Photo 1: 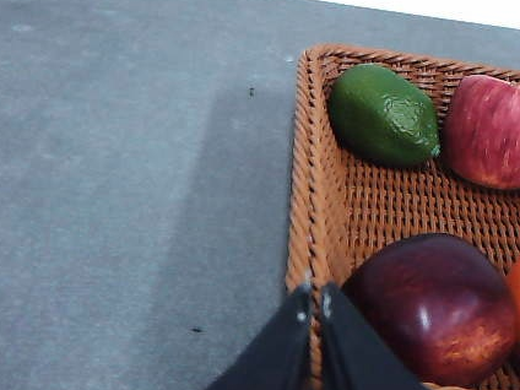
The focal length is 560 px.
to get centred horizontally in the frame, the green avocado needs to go left.
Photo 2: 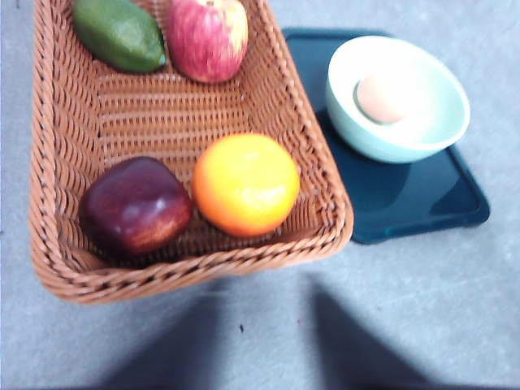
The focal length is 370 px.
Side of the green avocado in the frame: left.
